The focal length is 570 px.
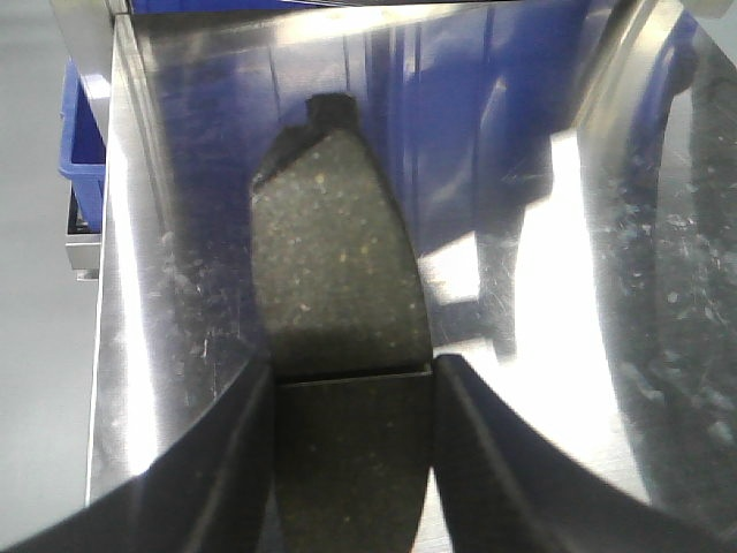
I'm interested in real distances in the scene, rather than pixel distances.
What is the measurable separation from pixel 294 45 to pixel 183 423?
369mm

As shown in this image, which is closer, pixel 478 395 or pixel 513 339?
pixel 478 395

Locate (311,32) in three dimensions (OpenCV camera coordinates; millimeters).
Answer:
(-43, -213, 557)

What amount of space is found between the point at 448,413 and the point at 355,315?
0.025m

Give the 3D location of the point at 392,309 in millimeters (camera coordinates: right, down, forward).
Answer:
(7, 11, 111)

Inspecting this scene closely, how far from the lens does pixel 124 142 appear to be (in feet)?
1.477

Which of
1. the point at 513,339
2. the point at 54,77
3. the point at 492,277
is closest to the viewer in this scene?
the point at 513,339

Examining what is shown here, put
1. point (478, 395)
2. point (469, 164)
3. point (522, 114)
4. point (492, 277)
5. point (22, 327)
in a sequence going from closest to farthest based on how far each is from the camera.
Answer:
1. point (478, 395)
2. point (492, 277)
3. point (469, 164)
4. point (522, 114)
5. point (22, 327)

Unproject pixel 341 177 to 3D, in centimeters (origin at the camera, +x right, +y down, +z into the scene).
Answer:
(-0.3, -1.4, 10.9)

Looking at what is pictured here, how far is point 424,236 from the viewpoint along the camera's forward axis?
0.417 m

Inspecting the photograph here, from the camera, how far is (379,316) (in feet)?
0.365

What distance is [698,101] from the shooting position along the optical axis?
53.4 centimetres

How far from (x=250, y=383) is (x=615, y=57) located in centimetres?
58.4

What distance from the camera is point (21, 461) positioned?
103.7 centimetres

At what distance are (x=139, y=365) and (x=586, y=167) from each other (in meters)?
0.372

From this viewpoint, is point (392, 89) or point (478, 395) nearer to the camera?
point (478, 395)

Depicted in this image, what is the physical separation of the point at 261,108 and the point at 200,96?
5.4cm

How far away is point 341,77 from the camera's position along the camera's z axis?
0.521 metres

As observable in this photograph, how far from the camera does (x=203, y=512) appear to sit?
66mm

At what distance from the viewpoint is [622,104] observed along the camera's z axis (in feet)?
1.723

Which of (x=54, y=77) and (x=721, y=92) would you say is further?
(x=54, y=77)

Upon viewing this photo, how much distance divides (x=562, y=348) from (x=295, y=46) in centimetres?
36.5

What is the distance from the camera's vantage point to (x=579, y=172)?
0.469 meters
